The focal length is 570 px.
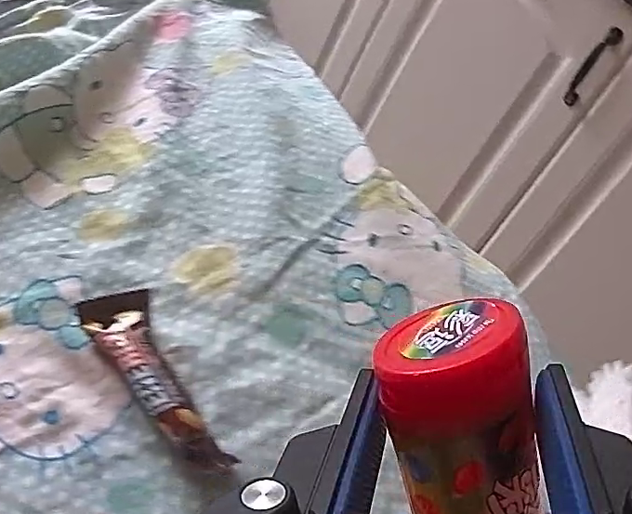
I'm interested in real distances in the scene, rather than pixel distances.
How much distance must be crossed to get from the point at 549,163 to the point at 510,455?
2.391ft

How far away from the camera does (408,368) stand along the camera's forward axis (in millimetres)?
103

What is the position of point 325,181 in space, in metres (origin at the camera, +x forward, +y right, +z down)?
(0.330, 0.005, -0.043)

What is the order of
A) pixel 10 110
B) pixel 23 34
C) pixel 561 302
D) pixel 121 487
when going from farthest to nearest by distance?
pixel 561 302, pixel 23 34, pixel 10 110, pixel 121 487

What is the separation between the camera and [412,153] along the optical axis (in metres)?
0.956

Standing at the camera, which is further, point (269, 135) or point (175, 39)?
point (175, 39)

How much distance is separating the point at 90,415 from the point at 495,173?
29.50 inches

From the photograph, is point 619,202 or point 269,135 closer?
point 269,135

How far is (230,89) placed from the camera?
0.353 m

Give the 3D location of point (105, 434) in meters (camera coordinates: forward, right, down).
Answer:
(0.196, -0.081, 0.064)

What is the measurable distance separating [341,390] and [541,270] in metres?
0.650

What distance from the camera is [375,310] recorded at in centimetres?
28.2

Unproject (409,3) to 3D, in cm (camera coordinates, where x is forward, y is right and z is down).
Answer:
(87.7, 13.9, -42.1)

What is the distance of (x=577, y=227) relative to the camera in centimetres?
74.3

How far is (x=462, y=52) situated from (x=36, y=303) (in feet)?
2.516

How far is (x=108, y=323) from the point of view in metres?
0.217

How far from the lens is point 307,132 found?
0.352m

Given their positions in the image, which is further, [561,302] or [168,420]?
[561,302]

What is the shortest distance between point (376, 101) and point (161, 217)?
0.781 m

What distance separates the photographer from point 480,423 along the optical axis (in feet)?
0.333

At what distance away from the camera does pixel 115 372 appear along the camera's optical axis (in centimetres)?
21.3

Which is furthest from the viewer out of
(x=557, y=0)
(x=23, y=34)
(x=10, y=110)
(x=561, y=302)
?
(x=561, y=302)

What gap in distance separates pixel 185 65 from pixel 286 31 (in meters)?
0.865
